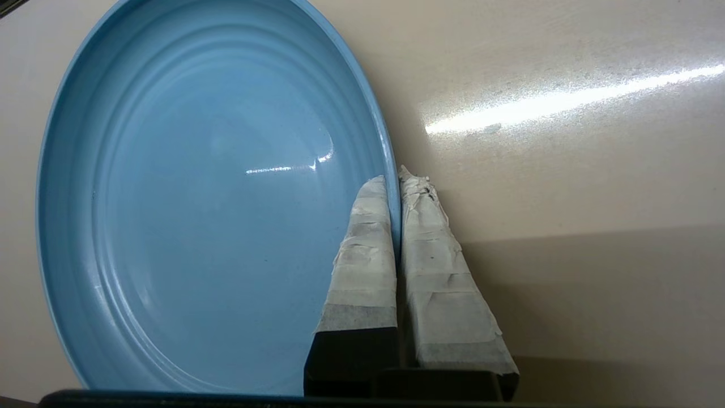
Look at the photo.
Of the surface at <24, 52> and the surface at <175, 331>, the shallower in depth is the surface at <175, 331>.
The surface at <234, 105> sits 7 in from the camera.
The surface at <338, 193> sits 7 in from the camera.
The distance from the camera to the surface at <189, 38> comes out to 7 in.
The camera depth at the surface at <61, 209> is 8 in.
The segment joining the surface at <61, 209> and the surface at <234, 105> has a length of 4 in.
The surface at <236, 77> appears at a camera distance of 7 in.
